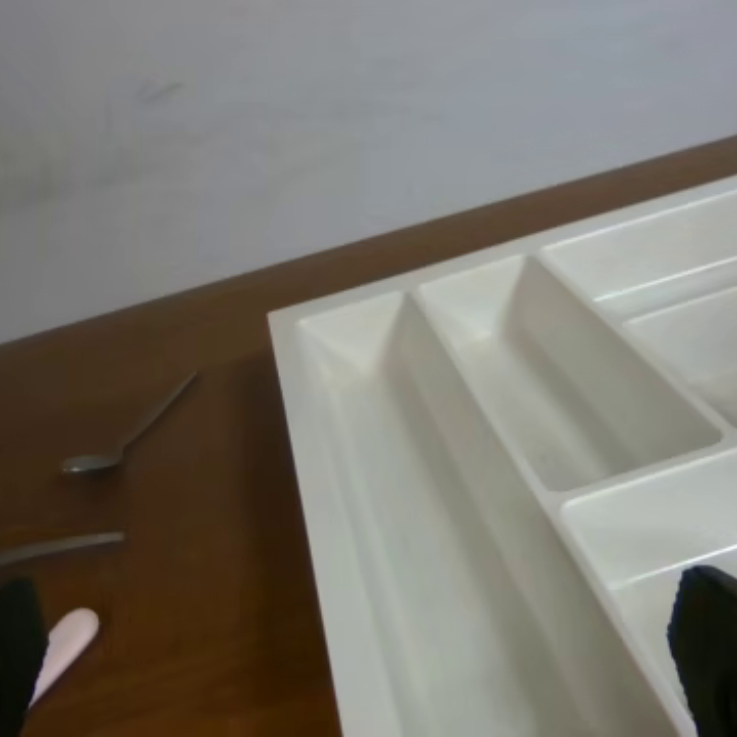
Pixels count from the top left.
Operator: How far must I push the gripper forward so the fingertips line up with the tray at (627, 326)?
A) 38cm
B) 26cm
C) 18cm
D) 56cm
Robot: B)
Operator: Is 27cm more than the distance from the fingertips to the metal spoon at (84, 463)?
A) Yes
B) No
Robot: B)
Operator: Could you tell me how far to the left or right the tray is from the fingers?
A) left: 14cm
B) right: 14cm
Robot: B)
